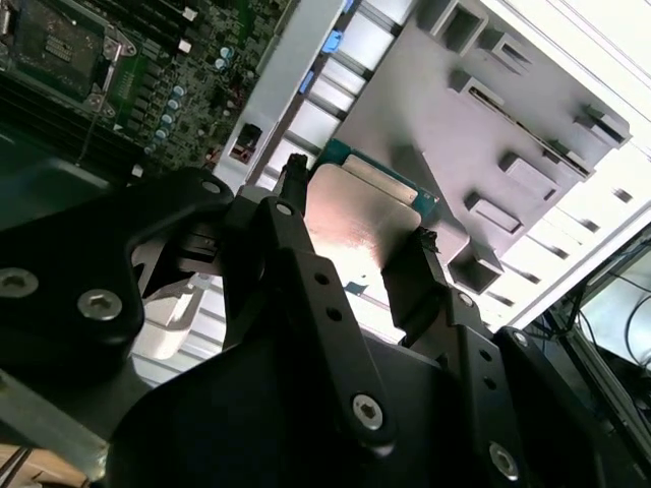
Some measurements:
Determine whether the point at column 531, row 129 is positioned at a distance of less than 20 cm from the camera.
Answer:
no
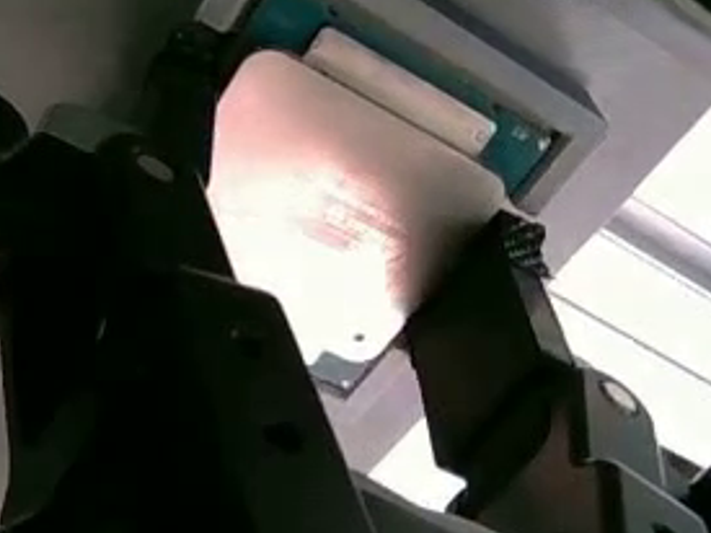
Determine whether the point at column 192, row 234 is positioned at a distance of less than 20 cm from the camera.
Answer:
yes
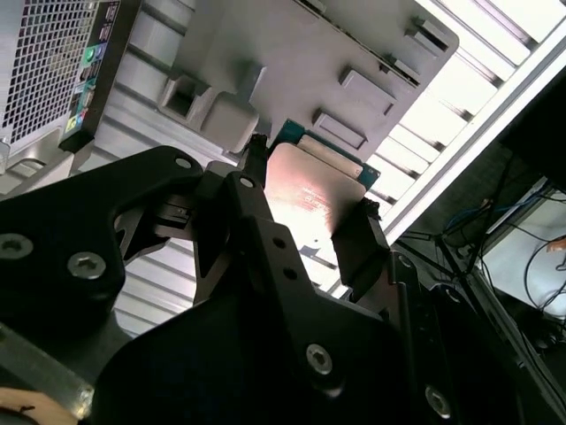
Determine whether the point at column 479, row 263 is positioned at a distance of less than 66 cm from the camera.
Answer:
no
